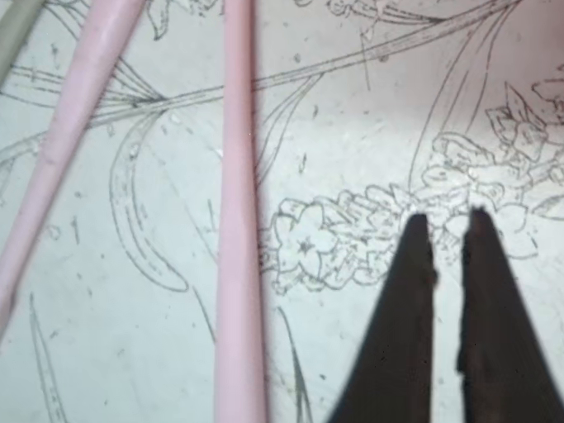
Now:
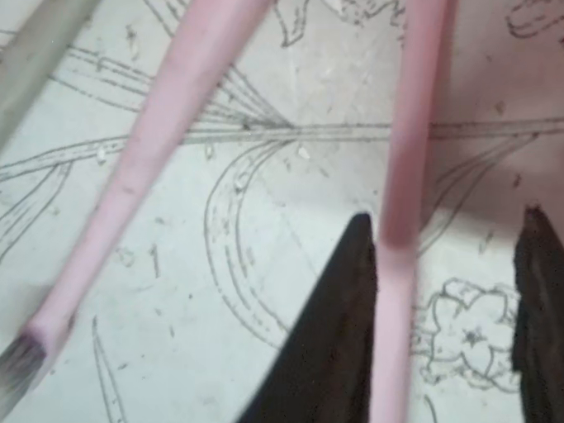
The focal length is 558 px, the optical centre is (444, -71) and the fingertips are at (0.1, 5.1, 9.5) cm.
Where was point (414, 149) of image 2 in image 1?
[239, 95]
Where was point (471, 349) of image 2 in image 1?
[305, 256]
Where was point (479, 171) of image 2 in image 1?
[290, 108]
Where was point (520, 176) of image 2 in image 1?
[317, 107]
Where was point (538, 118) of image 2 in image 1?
[322, 61]
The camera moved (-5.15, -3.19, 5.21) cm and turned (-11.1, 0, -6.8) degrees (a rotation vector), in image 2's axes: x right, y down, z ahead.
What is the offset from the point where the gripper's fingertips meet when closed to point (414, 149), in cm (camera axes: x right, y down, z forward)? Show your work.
Match in image 1: (239, 95)
Lens distortion: small
Corrected for the turn = (239, 95) rotated by (11.1, 0, 6.8) degrees = (234, -42)
Disparity in y = -42 - 149 = -191 px
Pixels from centre = -42 - (-71) = 29 px
Depth = (focal length · move down - pixels from centre · move ahead) / disparity = (558 · (-3.19) - 29 · 5.21) / (-191) = (-1780.02 - 151.09) / (-191) = -1931.11 / (-191) = 10.1 cm
Right of the camera ≈ -0.5 cm
Down from the camera ≈ 3.7 cm
Offset = (right, down, depth) - fingertips = (-0.5, 3.7, 10.1) - (0.1, 5.1, 9.5) = (-0.6, -1.4, 0.6) cm
Between the fingers? maybe
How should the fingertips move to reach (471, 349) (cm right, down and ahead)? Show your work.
Match in image 1: (305, 256)
Lens distortion: small
Corrected for the turn = (305, 256) rotated by (11.1, 0, 6.8) degrees = (288, 108)
Disparity in y = 108 - 349 = -241 px
Pixels from centre = 108 - (-71) = 179 px
Depth = (focal length · move down - pixels from centre · move ahead) / disparity = (558 · (-3.19) - 179 · 5.21) / (-241) = (-1780.02 - 932.59) / (-241) = -2712.61 / (-241) = 11.3 cm
Right of the camera ≈ 0.5 cm
Down from the camera ≈ 8.0 cm
Offset = (right, down, depth) - fingertips = (0.5, 8.0, 11.3) - (0.1, 5.1, 9.5) = (0.4, 2.9, 1.8) cm
Between the fingers? no
